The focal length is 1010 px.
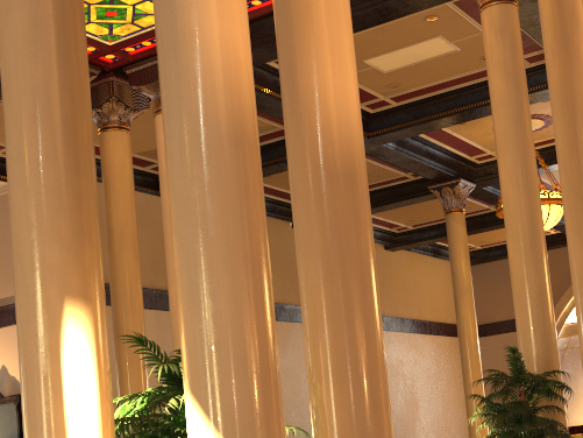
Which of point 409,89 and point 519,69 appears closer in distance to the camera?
point 519,69

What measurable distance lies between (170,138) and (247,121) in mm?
284

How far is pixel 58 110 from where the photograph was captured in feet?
14.1

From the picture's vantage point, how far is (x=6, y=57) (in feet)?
14.4

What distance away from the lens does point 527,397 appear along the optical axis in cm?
807

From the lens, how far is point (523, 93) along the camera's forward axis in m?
9.23

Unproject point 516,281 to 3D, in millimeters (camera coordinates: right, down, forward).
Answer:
(2021, 550, 8898)

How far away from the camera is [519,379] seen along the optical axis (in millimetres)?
8063

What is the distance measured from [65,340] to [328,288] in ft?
3.56

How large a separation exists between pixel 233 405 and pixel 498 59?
648 cm

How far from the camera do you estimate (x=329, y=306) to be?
431 centimetres

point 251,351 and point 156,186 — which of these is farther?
point 156,186

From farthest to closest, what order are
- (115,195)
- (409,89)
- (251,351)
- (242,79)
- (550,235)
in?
(550,235) → (409,89) → (115,195) → (242,79) → (251,351)

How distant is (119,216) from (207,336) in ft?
27.2

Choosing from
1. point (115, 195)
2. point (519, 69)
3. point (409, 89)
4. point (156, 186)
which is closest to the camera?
point (519, 69)

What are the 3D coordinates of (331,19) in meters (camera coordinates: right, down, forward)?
(0.18, -0.87, 4.61)

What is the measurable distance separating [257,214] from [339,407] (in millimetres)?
973

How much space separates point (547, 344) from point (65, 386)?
5636mm

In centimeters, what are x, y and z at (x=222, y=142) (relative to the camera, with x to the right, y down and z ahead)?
(-24, -27, 376)

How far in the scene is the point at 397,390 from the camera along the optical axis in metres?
22.5

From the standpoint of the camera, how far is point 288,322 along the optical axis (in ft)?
63.6

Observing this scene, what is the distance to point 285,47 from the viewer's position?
4.64m

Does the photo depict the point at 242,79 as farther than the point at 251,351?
Yes
